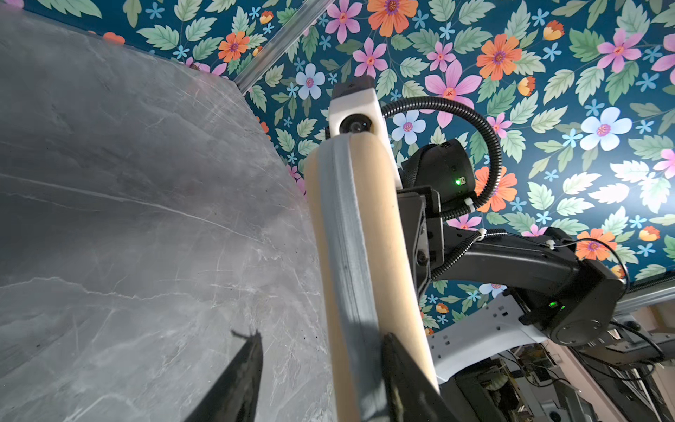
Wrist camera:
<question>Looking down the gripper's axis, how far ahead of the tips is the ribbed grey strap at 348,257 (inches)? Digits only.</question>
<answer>0.6</answer>
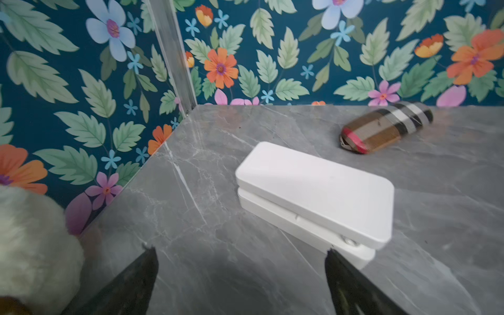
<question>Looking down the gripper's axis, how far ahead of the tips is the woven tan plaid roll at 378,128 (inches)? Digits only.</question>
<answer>7.5</answer>
